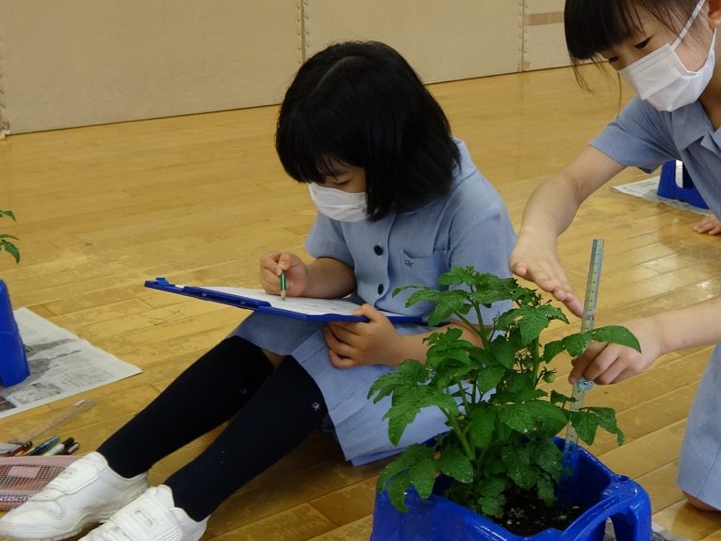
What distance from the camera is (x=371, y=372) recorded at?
1.35 meters

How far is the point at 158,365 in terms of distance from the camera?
5.92 feet

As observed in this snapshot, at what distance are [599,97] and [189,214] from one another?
2381 millimetres

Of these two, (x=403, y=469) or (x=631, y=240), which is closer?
(x=403, y=469)

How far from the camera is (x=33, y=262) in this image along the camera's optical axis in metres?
2.33

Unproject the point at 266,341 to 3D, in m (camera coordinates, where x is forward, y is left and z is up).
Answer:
(1.41, 0.13, -0.10)

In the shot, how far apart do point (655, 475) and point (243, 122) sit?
2659 mm

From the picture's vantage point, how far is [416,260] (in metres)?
1.39

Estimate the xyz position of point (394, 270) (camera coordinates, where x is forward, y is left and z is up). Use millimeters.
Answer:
(1438, -47, 1)

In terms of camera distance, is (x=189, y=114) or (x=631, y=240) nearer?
(x=631, y=240)

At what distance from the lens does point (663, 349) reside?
1.08m

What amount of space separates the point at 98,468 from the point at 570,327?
3.34ft

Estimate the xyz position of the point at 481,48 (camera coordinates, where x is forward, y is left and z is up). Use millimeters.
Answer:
(4758, -555, 1020)

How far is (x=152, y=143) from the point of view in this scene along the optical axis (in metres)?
3.51

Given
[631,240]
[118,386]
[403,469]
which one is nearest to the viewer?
[403,469]

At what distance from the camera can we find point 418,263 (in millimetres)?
1395

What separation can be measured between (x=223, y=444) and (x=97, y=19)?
2.75m

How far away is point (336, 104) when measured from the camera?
4.10 feet

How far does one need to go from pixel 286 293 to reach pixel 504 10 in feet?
12.0

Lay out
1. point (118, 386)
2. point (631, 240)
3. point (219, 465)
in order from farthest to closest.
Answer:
point (631, 240)
point (118, 386)
point (219, 465)

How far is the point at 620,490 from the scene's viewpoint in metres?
1.05

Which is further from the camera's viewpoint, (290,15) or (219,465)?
(290,15)

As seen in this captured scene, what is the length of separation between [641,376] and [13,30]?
8.58ft
